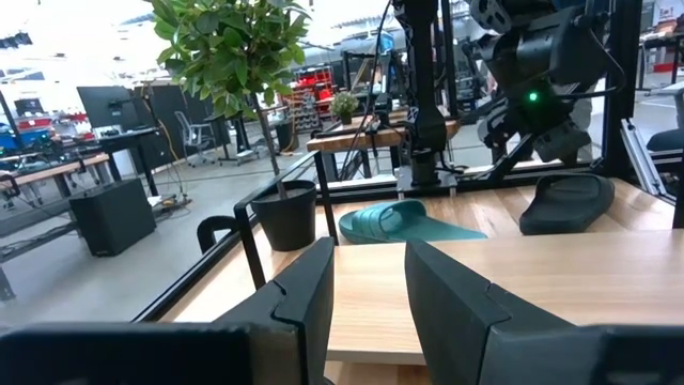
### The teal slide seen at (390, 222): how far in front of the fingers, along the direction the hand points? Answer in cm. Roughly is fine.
40 cm

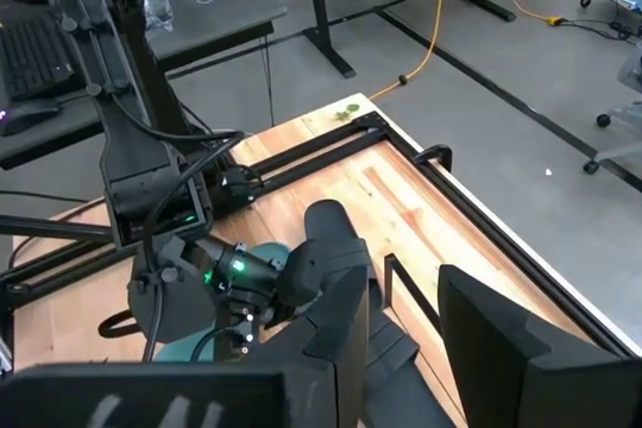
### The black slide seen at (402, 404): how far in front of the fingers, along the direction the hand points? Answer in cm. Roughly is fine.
23 cm

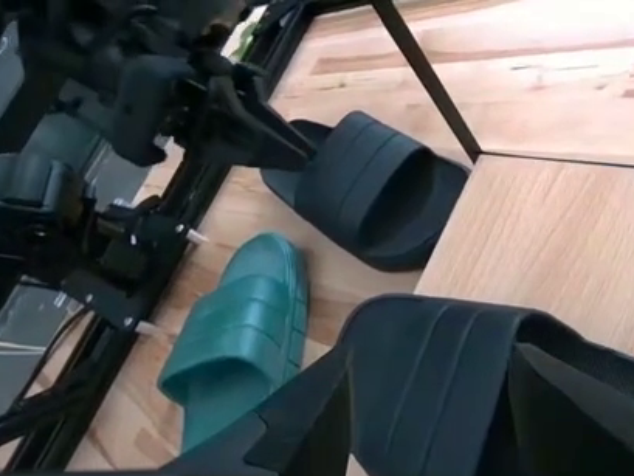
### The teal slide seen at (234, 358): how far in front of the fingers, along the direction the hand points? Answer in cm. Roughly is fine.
20 cm

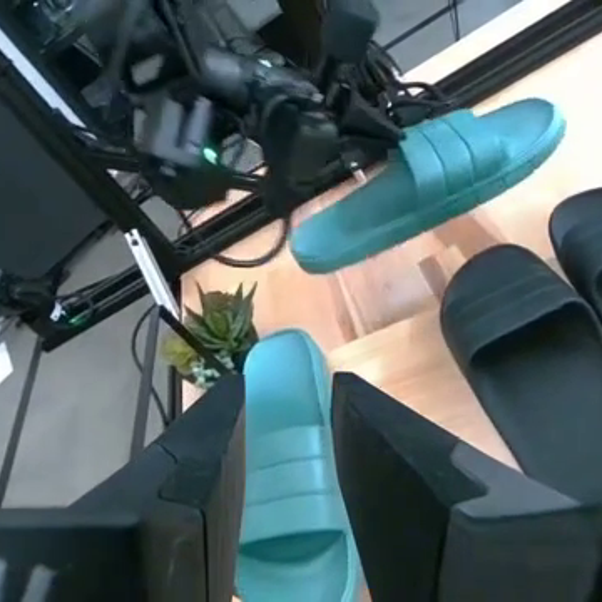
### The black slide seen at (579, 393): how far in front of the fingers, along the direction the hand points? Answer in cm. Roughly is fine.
21 cm

